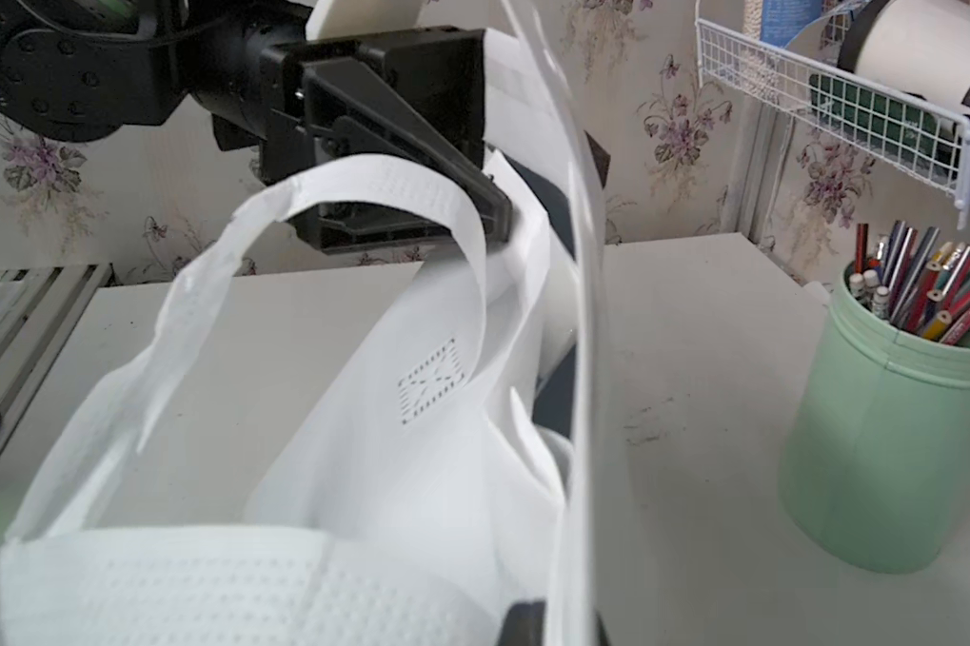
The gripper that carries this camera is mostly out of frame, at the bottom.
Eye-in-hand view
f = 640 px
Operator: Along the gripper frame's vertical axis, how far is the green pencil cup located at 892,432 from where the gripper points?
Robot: down 14.6cm
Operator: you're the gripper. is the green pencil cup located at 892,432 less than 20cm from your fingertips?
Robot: no
